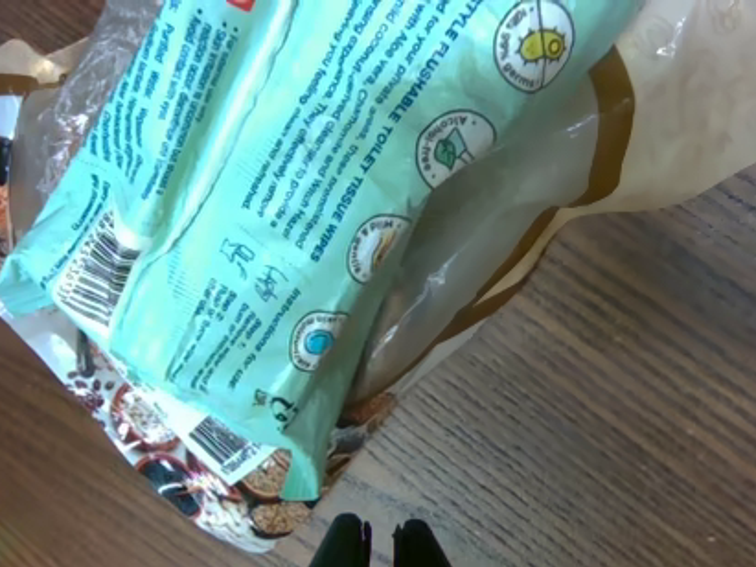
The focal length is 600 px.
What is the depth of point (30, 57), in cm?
14.4
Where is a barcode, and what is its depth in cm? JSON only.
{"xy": [102, 266], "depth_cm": 11.6}
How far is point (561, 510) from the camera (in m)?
0.153
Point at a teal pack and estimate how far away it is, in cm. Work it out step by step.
Position in the image: (298, 111)
Edges: (144, 41), (415, 219)
Size in pixels = sqrt((415 - 144)**2 + (219 - 41)**2) = 324 px
Physical size ~ 5.2 cm
Distance = focal length * physical size / size in pixels = 600 * 5.2 / 324 = 9.6 cm
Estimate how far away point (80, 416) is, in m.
0.204
